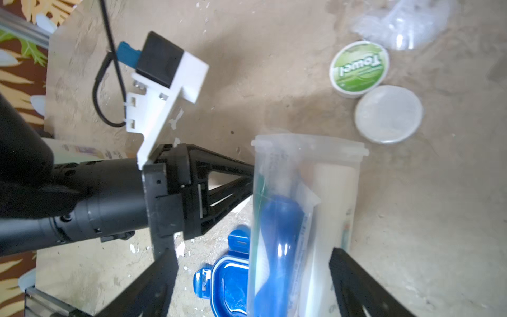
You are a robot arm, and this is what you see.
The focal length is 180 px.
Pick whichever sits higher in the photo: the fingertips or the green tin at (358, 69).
the green tin at (358, 69)
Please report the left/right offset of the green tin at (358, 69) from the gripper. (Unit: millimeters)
right: 94 millimeters
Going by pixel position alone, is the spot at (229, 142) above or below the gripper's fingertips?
above
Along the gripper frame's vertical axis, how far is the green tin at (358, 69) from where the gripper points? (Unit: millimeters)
up: 83 millimeters
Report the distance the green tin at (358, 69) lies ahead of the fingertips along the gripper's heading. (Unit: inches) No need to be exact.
4 inches
